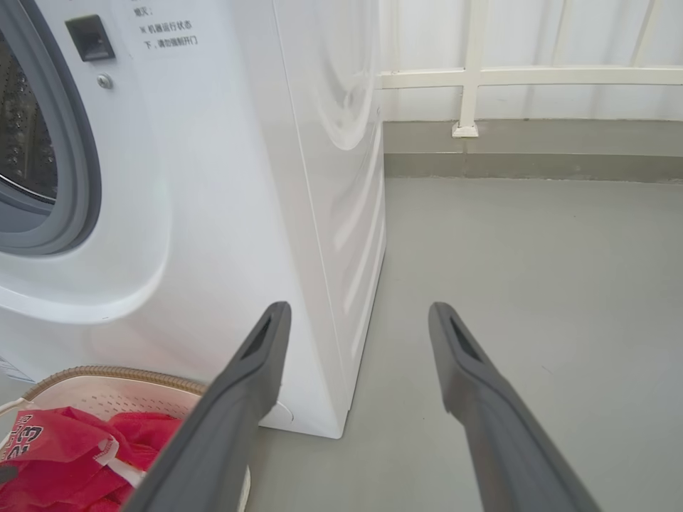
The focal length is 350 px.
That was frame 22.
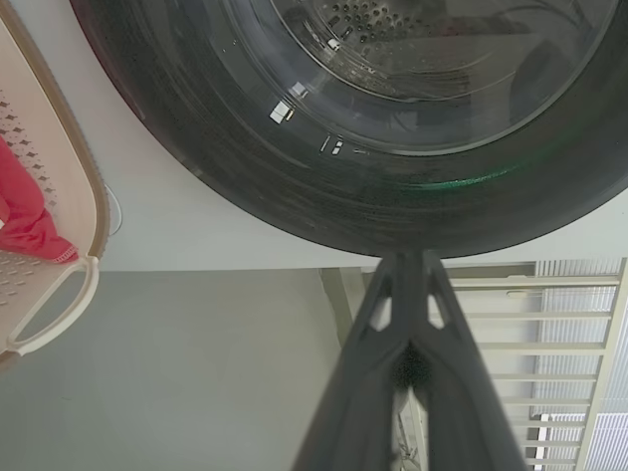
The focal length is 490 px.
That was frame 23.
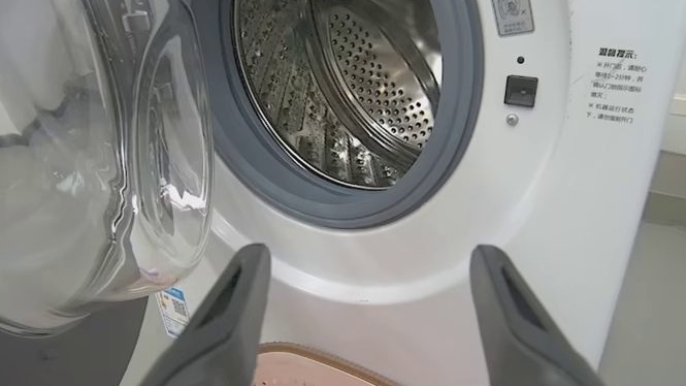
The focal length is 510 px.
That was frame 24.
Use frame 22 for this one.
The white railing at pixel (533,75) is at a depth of 981 millimetres.
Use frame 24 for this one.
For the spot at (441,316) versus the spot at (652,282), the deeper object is the spot at (652,282).
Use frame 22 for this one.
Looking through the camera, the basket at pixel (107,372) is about 436 millimetres away.
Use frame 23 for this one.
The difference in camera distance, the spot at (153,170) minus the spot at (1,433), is -153 millimetres.
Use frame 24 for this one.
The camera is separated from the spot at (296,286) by 595 millimetres.
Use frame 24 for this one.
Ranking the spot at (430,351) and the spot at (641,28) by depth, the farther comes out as the spot at (430,351).
